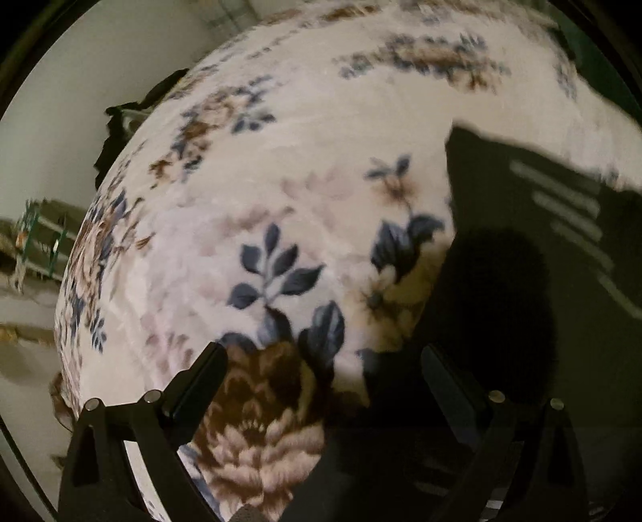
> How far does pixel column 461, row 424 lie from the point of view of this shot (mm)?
64
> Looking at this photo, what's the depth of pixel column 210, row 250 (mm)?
186
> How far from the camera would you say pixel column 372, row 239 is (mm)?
143
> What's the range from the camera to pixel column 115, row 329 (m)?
0.209
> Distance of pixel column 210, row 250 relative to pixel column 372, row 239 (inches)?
5.1
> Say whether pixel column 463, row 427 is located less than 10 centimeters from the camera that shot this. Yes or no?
yes
